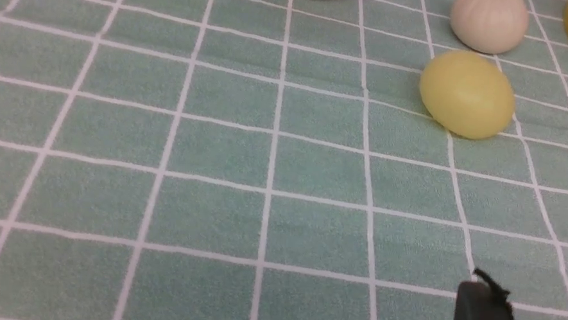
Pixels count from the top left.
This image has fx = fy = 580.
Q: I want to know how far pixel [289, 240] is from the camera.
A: 9.8 inches
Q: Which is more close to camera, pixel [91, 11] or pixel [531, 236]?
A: Pixel [531, 236]
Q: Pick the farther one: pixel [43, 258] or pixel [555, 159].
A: Pixel [555, 159]
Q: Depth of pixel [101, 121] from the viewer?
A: 10.8 inches
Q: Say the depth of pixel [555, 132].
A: 13.9 inches
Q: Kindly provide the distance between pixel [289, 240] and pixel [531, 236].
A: 5.0 inches
